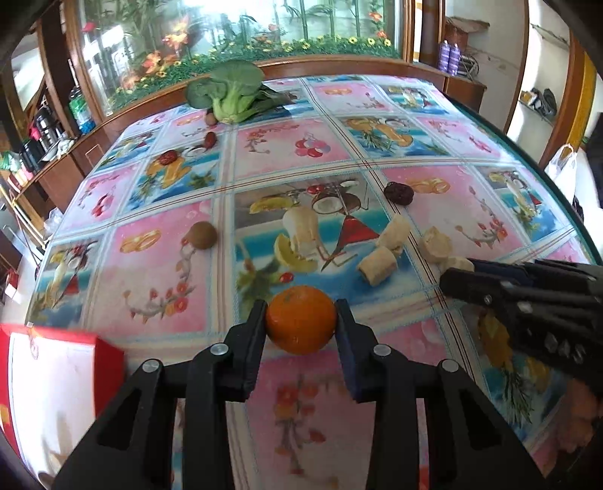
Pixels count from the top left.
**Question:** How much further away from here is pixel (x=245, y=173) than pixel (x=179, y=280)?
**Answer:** 69 millimetres.

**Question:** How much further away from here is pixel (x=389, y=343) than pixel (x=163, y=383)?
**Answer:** 59 millimetres.

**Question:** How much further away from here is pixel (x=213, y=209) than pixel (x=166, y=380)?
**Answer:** 134 millimetres.

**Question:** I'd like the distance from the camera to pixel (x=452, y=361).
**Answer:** 63 millimetres.

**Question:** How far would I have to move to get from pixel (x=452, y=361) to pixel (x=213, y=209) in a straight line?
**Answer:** 202 millimetres.

